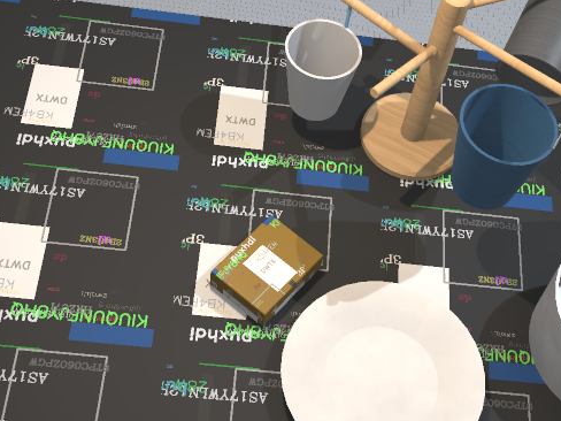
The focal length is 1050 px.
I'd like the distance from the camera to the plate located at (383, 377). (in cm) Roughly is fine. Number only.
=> 100
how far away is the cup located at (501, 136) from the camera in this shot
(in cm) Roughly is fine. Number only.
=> 99
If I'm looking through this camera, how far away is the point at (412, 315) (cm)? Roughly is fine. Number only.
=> 103
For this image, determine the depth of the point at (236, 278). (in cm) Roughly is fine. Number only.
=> 102
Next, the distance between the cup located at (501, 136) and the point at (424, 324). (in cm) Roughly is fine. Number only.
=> 20
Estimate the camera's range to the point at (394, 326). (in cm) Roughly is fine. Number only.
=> 103
